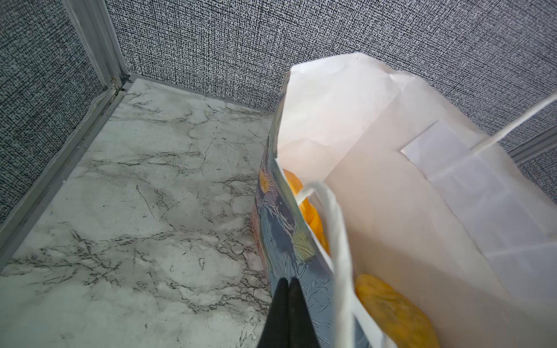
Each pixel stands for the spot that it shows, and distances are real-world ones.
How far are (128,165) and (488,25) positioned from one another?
0.690 metres

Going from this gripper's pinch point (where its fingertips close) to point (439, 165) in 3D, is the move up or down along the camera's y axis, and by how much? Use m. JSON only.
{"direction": "up", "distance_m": 0.060}

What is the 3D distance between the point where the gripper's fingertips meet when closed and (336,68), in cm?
13.2

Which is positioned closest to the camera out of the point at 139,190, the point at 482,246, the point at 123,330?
the point at 482,246

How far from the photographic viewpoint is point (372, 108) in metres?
0.176

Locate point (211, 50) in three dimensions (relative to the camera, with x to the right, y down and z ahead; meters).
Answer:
(-0.156, -0.250, 0.408)

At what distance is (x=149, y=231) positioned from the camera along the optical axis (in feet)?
0.897

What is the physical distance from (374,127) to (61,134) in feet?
1.641

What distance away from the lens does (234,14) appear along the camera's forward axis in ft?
1.188

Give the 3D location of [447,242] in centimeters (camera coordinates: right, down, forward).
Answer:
(13.1, 4.9, 15.6)

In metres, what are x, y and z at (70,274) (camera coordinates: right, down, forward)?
(-0.251, 0.106, 0.227)

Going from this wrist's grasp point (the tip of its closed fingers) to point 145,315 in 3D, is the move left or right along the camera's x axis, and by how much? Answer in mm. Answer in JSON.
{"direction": "left", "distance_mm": 165}

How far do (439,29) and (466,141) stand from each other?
1.241 ft

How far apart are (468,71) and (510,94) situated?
15.4cm

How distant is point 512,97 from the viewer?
485 mm

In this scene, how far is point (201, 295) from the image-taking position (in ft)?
0.838

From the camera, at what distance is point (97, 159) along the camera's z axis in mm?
301

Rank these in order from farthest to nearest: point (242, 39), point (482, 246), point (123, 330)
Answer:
point (242, 39) → point (123, 330) → point (482, 246)

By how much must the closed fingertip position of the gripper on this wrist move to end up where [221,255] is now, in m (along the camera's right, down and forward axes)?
(-0.093, 0.058, 0.193)

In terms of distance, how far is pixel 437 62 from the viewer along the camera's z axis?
425 mm

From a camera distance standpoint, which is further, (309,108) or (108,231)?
(108,231)

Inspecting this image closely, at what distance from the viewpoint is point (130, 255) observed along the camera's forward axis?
0.253m

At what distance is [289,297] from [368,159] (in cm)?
16.5

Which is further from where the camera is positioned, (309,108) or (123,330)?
(123,330)

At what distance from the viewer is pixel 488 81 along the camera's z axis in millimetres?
456

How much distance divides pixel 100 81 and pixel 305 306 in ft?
1.829

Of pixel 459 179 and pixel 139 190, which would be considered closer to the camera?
pixel 459 179
